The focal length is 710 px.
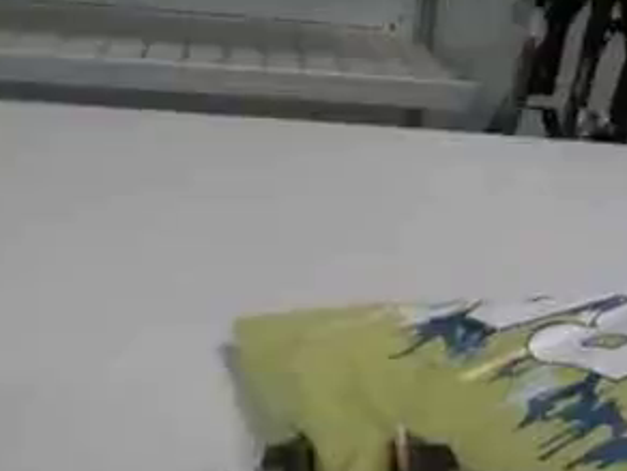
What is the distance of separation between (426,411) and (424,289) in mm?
83

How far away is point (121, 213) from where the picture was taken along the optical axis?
1.152 feet

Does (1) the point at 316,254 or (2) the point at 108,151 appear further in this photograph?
(2) the point at 108,151

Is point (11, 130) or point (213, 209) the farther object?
point (11, 130)

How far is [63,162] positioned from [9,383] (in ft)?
0.638

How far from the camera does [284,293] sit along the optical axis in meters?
0.296

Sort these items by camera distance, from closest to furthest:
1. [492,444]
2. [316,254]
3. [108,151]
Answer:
[492,444]
[316,254]
[108,151]

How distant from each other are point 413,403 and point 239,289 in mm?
94

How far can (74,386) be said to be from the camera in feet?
0.764

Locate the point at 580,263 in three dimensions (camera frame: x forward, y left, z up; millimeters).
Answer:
(347, -131, -14)

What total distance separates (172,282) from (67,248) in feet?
0.181

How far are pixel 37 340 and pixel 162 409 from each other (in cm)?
6.0

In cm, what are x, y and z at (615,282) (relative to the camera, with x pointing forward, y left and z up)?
(33.0, -14.1, -2.2)

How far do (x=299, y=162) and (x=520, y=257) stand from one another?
0.495 feet

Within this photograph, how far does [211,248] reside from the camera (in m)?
0.327

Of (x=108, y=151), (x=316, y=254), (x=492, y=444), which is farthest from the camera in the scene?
(x=108, y=151)

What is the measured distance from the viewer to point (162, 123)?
47.6cm

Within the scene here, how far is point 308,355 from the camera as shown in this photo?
255mm

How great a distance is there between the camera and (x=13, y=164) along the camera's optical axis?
1.288 feet

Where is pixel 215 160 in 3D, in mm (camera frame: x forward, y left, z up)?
(425, 58, 44)

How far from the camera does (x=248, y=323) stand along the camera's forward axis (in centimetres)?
27.0

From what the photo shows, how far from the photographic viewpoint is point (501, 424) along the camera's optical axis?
0.761 ft
